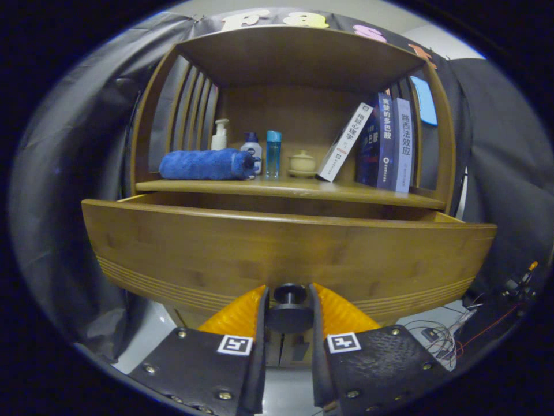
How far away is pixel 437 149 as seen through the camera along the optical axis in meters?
0.577

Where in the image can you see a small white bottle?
(251,148)

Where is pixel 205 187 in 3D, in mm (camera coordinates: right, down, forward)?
(-100, -33, 249)

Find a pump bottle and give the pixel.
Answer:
(219, 134)

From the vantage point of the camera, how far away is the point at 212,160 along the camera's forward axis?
11.57 inches

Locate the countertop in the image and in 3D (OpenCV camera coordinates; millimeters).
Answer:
(291, 189), at (19, -27, 243)

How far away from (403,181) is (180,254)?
0.412 m

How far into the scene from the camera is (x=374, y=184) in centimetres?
38.5

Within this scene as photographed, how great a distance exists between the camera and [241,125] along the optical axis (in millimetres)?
551

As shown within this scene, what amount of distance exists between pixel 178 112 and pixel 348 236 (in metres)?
0.453

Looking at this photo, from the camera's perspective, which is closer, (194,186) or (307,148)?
(194,186)

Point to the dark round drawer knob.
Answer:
(289, 293)

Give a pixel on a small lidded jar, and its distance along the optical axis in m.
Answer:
[301, 163], 0.467 m

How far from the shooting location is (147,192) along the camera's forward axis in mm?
265

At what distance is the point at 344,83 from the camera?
0.441 m

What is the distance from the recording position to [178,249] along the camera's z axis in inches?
5.58

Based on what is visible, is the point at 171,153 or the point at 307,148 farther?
the point at 307,148

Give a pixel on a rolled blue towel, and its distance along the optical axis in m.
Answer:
(205, 164), 0.293 m

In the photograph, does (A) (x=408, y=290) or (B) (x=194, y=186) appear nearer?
(A) (x=408, y=290)

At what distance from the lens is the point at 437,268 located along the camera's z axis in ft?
0.426

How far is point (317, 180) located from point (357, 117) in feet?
0.681

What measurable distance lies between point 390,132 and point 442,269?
34.6 centimetres

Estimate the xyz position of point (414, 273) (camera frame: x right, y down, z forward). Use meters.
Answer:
(0.126, 0.069, 0.131)
